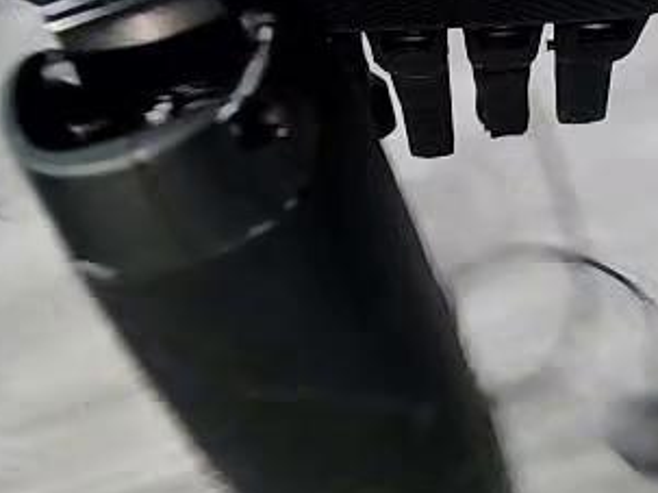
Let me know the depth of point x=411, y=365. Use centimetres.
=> roughly 8.5 cm
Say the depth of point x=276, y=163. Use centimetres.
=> roughly 6.6 cm
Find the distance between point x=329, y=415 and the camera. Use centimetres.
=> roughly 8.3 cm
